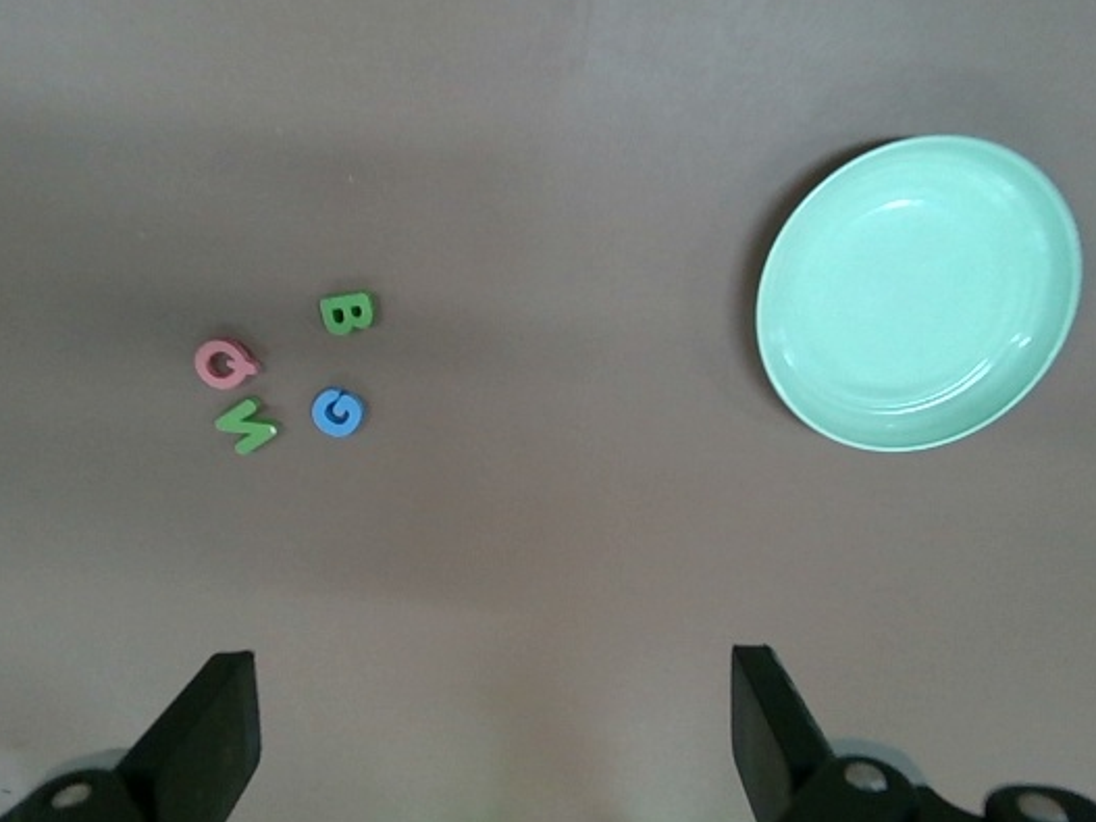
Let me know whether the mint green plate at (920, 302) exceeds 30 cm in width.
no
